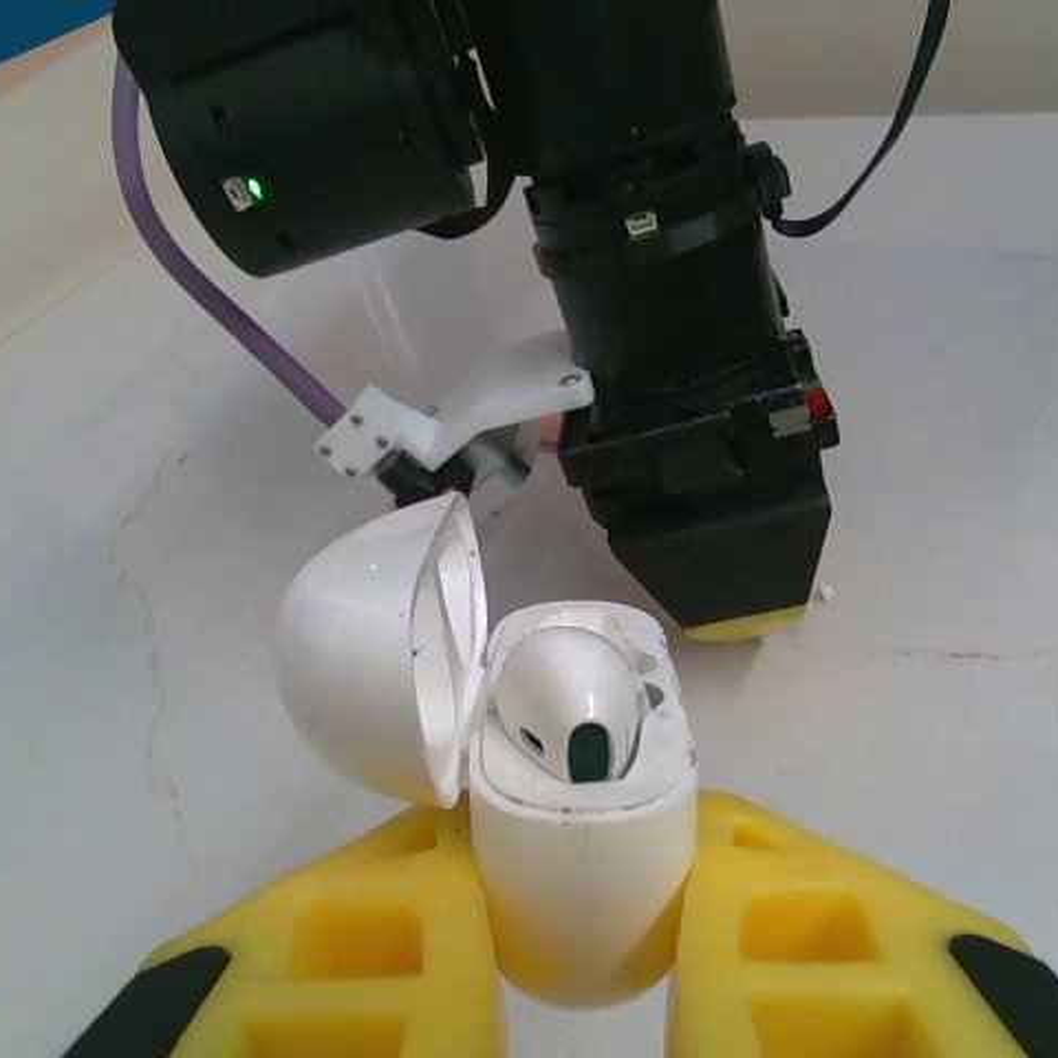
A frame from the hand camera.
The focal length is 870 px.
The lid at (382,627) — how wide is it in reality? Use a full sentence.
The lid at (382,627) is approximately 1.9 cm in width.
